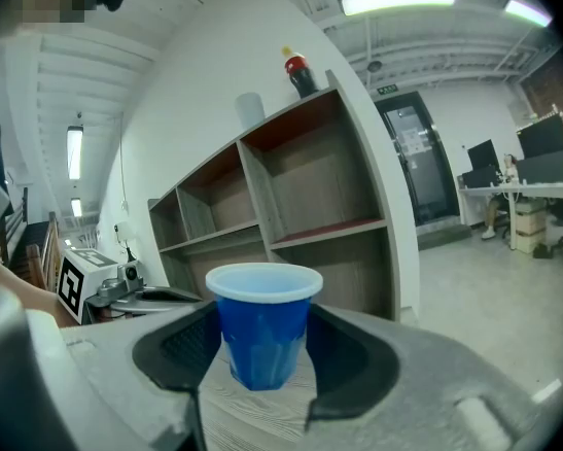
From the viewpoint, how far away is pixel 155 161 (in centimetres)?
74.6

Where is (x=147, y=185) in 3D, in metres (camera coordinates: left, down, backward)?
(0.924, -0.281, -0.831)

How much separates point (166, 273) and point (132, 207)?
0.977 metres

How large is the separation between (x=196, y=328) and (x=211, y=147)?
0.650 m

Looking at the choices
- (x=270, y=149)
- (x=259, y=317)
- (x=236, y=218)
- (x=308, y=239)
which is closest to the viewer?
(x=259, y=317)

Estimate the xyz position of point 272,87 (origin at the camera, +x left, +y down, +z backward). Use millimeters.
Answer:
(19, -456, -409)

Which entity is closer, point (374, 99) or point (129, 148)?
point (129, 148)

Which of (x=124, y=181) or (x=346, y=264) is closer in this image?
(x=346, y=264)

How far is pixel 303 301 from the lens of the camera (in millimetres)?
77

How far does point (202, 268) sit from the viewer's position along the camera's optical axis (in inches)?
26.66

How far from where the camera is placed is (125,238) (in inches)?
37.02

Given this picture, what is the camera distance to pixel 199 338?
0.198 feet

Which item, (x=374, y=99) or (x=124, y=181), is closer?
(x=124, y=181)

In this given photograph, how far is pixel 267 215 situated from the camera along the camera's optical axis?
14.83 inches

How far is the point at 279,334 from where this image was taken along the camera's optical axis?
0.070m

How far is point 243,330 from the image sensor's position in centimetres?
6.9

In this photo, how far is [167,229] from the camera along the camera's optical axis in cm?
66.6

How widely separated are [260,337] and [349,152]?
0.426 meters

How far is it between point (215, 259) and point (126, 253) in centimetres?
147.6

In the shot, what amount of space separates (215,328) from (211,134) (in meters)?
0.674

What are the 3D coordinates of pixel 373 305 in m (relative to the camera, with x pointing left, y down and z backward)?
(-0.269, 0.229, -0.393)

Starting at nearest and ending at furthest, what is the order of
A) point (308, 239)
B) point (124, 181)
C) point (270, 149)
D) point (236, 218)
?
point (308, 239) < point (270, 149) < point (236, 218) < point (124, 181)

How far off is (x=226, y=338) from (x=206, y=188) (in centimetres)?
61.5
